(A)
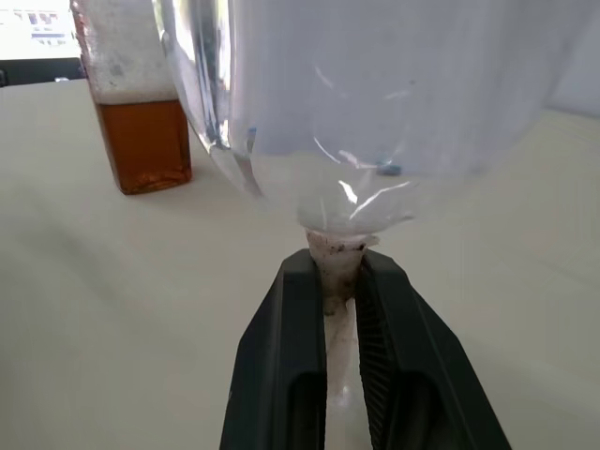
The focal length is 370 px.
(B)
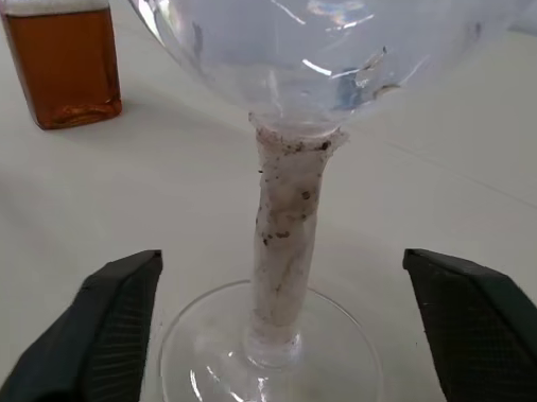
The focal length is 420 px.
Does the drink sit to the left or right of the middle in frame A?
left
